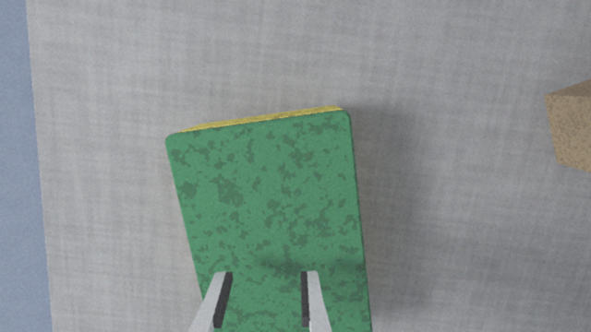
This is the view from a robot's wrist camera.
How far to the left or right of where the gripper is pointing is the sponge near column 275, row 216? Right 0.3 cm.
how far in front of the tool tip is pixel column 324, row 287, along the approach 1.0 cm.
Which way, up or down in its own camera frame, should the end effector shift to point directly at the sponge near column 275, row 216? Up.
